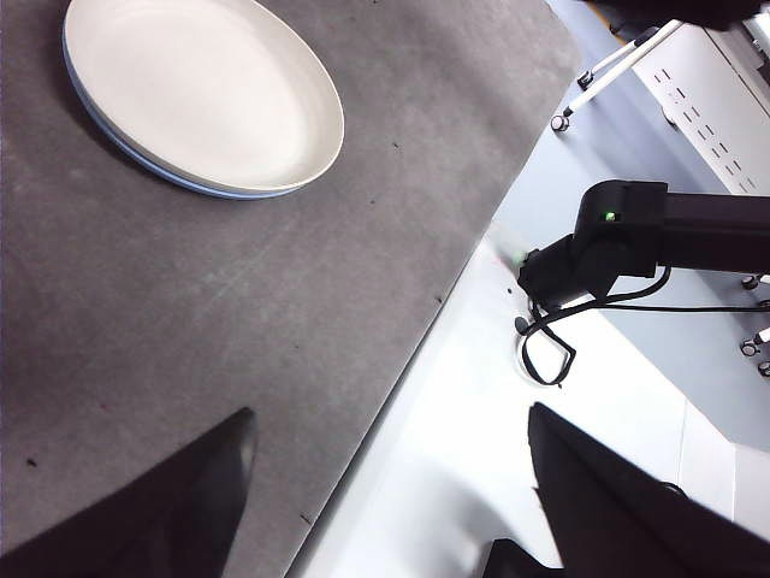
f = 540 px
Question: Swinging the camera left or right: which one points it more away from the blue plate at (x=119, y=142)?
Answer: right

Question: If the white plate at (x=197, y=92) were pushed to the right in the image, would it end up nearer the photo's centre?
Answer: yes

